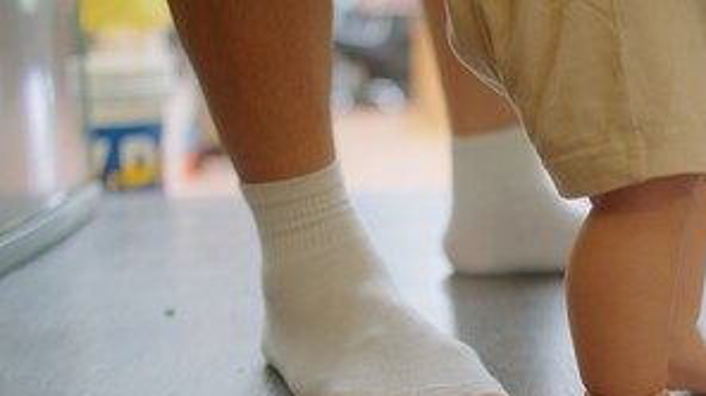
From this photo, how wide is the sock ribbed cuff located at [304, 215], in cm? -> 6.9 centimetres
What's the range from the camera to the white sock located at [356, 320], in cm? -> 133.0 centimetres
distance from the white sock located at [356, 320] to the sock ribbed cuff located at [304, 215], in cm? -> 8.8 centimetres
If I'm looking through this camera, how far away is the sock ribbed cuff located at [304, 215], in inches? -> 53.6 inches
